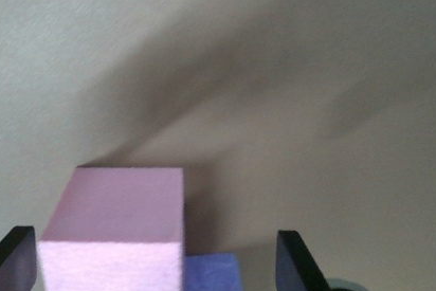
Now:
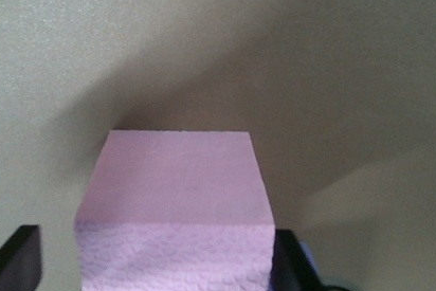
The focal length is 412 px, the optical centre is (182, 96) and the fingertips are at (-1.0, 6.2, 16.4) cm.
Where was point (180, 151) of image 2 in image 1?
[125, 186]
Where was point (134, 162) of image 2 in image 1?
[90, 194]
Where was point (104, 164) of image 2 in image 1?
[66, 196]
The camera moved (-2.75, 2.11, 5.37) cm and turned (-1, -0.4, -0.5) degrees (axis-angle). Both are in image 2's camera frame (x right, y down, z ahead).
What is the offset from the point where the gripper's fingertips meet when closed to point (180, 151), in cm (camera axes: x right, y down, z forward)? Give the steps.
Match in image 1: (125, 186)
Lens distortion: small
With the camera's turn undone = (125, 186) rotated by (1, 0.4, 0.5) degrees = (127, 178)
Disparity in x = 127 - 180 = -53 px
Pixels from centre = 127 - 182 = -55 px
Depth = (focal length * move right - pixels from centre * move ahead) / disparity = (412 * (-2.75) - (-55) * 5.37) / (-53) = (-1133 - (-295.35)) / (-53) = -837.65 / (-53) = 15.8 cm
Right of the camera = (x - centre x) * depth / focal length = (180 - 182) * 15.8 / 412 = -0.1 cm
Down from the camera = (y - centre y) * depth / focal length = (151 - 96) * 15.8 / 412 = 2.1 cm
Offset = (right, down, depth) - fingertips = (-0.1, 2.1, 15.8) - (-1.0, 6.2, 16.4) = (0.9, -4.1, -0.6) cm
Between the fingers? no
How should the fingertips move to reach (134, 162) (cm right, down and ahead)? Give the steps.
Match in image 1: (90, 194)
Lens distortion: small
With the camera's turn undone = (90, 194) rotated by (1, 0.4, 0.5) degrees = (93, 186)
Disparity in x = 93 - 134 = -41 px
Pixels from centre = 93 - 182 = -89 px
Depth = (focal length * move right - pixels from centre * move ahead) / disparity = (412 * (-2.75) - (-89) * 5.37) / (-41) = (-1133 - (-477.93)) / (-41) = -655.07 / (-41) = 16.0 cm
Right of the camera = (x - centre x) * depth / focal length = (134 - 182) * 16.0 / 412 = -1.9 cm
Down from the camera = (y - centre y) * depth / focal length = (162 - 96) * 16.0 / 412 = 2.6 cm
Offset = (right, down, depth) - fingertips = (-1.9, 2.6, 16.0) - (-1.0, 6.2, 16.4) = (-0.9, -3.6, -0.4) cm
Between the fingers? no
